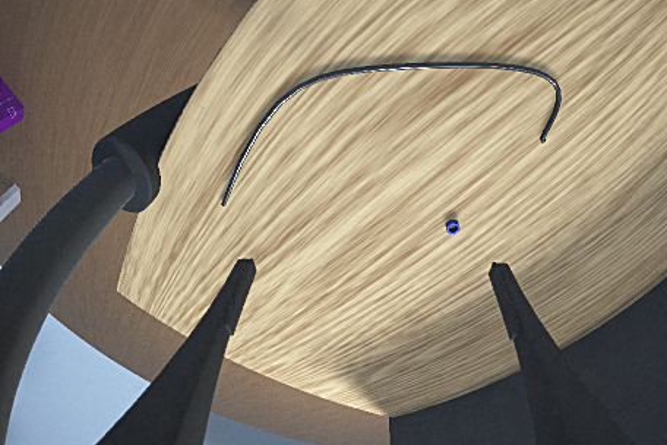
Along the gripper's pointing direction, would the nut lie beyond a 200mm advance? Return a boolean.
Answer: False
how far is the point at [584, 38] in front of gripper along the direction its pointing
In millimetres, please.
Answer: 144mm
How far left or right of the fingertips is the nut? In millimetres, please.
Answer: 74mm right
L/R offset to the point at [584, 38] from the tips? In millimetres, please.
Answer: 173mm right
lateral delta fingertips to the point at [650, 37]
In millimetres, please.
Answer: 259mm right
How far should I advance the hand so its fingertips are level with the point at [650, 37]? In millimetres, please.
Answer: 145mm
